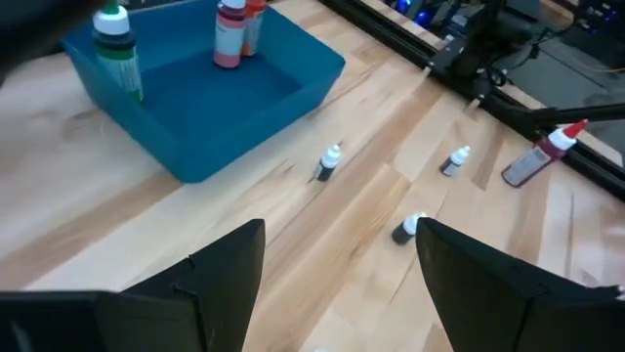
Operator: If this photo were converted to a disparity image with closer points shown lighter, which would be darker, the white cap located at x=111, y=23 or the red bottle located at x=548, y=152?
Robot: the red bottle
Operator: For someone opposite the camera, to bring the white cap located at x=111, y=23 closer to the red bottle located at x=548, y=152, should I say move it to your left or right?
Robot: left
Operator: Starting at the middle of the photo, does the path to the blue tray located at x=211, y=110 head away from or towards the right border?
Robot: away from
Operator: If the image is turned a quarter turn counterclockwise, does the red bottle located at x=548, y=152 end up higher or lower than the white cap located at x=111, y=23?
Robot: higher
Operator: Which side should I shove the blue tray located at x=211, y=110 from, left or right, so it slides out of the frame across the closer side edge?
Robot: right
